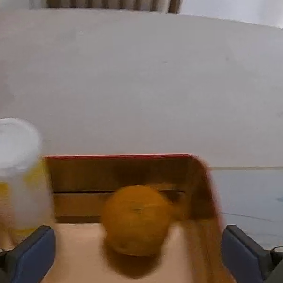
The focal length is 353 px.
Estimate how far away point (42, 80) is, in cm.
41.0
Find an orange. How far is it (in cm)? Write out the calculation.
Location: (137, 227)
Edges: (121, 253), (149, 187)
Size in pixels = √((149 - 121)² + (253 - 187)²) = 72 px
Physical size ≈ 5.3 cm
Depth = focal length × physical size / size in pixels = 353 × 5.3 / 72 = 26.0 cm
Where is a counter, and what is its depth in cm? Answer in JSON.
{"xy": [190, 80], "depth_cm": 43.6}
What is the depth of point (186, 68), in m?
0.451
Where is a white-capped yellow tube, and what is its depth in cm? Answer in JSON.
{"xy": [14, 178], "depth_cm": 19.8}
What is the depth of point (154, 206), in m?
0.246
